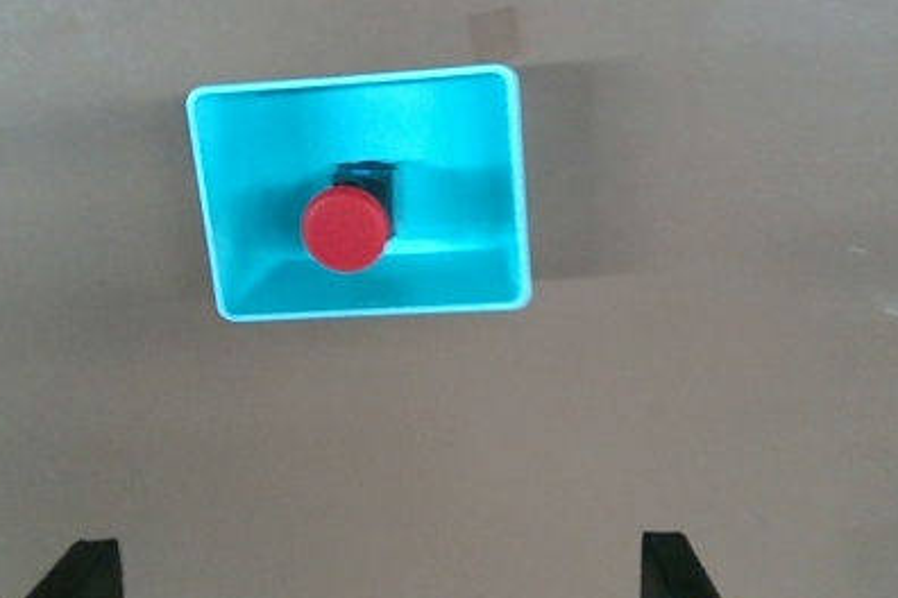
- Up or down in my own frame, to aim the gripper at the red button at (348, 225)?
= up
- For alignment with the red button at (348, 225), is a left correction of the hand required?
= yep
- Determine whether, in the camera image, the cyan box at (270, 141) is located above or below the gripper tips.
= above
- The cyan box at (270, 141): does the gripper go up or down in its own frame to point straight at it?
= up
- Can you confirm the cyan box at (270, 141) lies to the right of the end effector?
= nope
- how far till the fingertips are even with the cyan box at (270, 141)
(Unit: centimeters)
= 30.4
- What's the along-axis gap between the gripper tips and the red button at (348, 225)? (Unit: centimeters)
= 22.4
